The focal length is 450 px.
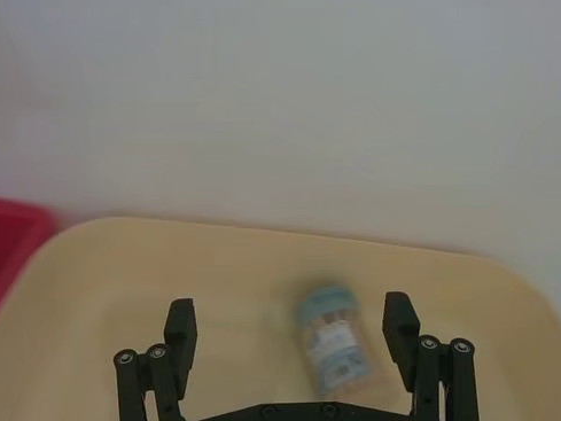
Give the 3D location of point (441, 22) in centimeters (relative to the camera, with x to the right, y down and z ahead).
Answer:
(8.5, -10.0, 23.9)

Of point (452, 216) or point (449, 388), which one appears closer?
point (449, 388)

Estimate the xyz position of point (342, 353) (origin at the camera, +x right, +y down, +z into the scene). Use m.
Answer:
(0.043, 0.100, 0.315)

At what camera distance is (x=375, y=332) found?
360 millimetres

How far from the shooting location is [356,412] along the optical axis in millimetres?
110

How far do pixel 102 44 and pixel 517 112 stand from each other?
0.248 meters

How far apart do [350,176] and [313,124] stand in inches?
1.86

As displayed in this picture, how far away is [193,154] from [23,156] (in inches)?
4.87

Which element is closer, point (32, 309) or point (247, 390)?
point (32, 309)

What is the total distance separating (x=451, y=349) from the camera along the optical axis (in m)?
0.147

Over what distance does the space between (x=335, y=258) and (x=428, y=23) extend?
0.174 meters

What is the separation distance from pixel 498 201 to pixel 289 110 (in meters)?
0.158

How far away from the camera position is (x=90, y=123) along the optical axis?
0.296m

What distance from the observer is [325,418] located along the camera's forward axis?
0.355ft

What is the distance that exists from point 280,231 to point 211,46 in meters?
0.146

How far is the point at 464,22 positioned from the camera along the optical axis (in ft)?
0.781

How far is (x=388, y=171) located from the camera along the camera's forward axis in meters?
0.304

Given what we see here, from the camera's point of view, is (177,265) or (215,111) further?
(177,265)

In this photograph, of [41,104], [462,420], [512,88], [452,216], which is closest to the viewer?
[462,420]

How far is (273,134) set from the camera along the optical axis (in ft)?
0.960

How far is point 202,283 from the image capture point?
36.3 centimetres

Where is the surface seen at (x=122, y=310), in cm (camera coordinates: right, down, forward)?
(-12.5, 7.9, 35.1)

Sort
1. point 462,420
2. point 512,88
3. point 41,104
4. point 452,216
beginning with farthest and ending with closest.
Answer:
point 452,216
point 41,104
point 512,88
point 462,420
